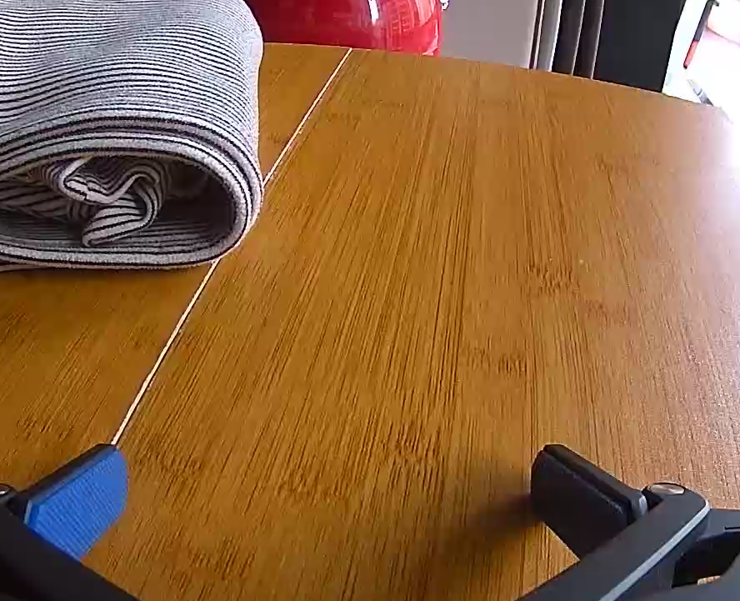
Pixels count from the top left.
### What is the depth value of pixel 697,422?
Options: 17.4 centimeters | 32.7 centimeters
17.4 centimeters

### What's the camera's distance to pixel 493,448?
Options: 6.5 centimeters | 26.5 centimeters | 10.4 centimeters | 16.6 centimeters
16.6 centimeters

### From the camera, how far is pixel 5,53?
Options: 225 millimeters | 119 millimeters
225 millimeters

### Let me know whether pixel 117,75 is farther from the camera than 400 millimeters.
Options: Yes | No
No

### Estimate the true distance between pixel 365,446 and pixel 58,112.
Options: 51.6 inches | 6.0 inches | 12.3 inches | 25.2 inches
6.0 inches

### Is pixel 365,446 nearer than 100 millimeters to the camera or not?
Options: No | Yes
No

